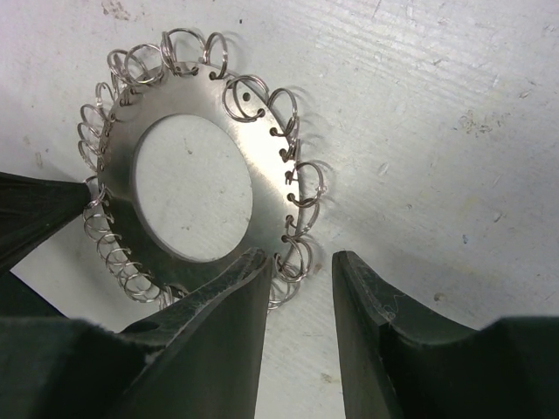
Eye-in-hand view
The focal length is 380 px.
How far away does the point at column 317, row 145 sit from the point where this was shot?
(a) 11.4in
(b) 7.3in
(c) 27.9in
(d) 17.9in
b
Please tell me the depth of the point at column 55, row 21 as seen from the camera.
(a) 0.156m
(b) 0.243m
b
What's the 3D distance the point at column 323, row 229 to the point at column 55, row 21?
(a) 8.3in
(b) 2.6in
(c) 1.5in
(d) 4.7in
a
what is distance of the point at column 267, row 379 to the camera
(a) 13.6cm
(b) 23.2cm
b
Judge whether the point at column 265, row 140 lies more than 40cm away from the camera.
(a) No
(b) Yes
a
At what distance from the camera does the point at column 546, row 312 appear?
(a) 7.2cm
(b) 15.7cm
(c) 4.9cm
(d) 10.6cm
b
